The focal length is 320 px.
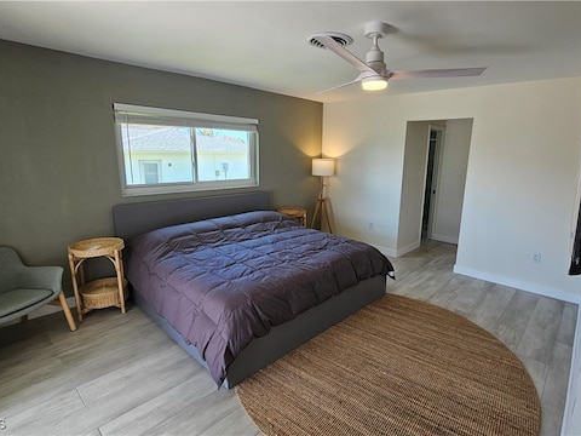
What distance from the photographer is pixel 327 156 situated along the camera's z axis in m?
5.55

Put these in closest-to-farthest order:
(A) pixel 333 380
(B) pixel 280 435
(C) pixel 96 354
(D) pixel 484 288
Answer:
(B) pixel 280 435 < (A) pixel 333 380 < (C) pixel 96 354 < (D) pixel 484 288

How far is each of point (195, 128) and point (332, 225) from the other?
109 inches

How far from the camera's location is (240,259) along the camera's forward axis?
2964mm

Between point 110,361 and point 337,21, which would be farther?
point 110,361

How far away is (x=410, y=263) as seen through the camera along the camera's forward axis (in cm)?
457

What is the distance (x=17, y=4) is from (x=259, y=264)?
228 cm

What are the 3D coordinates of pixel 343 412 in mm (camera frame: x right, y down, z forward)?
(335, 1209, 1982)

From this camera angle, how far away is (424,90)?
4.02 meters

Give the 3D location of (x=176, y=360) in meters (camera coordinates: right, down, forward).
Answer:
(-0.86, 1.09, 2.57)

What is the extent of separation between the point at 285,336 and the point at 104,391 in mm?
1222

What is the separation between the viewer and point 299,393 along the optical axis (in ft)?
7.04

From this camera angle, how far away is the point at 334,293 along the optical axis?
2.78m

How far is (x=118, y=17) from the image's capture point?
221 cm

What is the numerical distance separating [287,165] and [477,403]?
394cm

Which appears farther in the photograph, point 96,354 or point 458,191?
point 458,191

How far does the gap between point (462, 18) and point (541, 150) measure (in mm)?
2259

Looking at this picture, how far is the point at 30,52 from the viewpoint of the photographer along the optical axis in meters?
2.93

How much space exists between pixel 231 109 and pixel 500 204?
358 cm

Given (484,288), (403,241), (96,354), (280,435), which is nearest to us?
(280,435)

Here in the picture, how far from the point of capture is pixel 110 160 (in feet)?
11.4

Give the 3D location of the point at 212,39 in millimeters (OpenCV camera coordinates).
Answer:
(-582, -1363, 2533)

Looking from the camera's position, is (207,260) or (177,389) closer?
(177,389)
